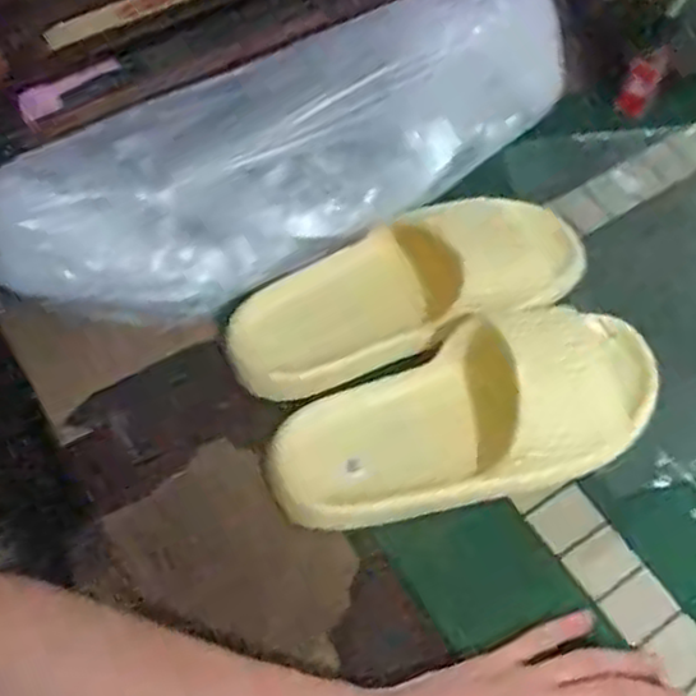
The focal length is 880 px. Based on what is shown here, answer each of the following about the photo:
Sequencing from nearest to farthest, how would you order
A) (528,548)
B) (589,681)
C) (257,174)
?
(589,681) → (528,548) → (257,174)

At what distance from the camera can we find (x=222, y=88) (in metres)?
0.549

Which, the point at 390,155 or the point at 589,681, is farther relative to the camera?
the point at 390,155

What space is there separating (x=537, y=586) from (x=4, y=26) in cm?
41.8

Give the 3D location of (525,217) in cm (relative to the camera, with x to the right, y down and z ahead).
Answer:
(12.0, -8.8, 58.5)

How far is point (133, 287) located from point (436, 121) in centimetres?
24.0

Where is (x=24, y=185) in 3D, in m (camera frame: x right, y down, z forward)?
(-0.191, -0.096, 0.517)

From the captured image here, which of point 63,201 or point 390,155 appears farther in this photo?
point 390,155

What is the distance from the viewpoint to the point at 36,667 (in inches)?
15.94

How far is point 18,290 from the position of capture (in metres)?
0.562

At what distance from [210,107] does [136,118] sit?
0.049 metres

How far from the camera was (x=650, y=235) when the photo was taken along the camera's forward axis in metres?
0.649

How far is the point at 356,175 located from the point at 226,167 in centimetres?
9.1

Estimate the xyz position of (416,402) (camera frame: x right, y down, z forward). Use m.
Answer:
(0.042, 0.033, 0.532)

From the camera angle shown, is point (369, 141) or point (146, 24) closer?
point (146, 24)

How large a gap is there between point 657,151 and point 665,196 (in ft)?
0.141

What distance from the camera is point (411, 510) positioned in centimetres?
51.3

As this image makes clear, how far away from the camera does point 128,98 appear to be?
519mm

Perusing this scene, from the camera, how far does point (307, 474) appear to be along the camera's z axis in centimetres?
50.9

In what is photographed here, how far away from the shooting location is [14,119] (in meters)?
0.485

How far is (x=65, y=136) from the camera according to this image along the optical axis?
1.680 ft

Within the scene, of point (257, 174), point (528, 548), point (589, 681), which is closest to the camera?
point (589, 681)

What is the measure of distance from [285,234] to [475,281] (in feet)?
0.455
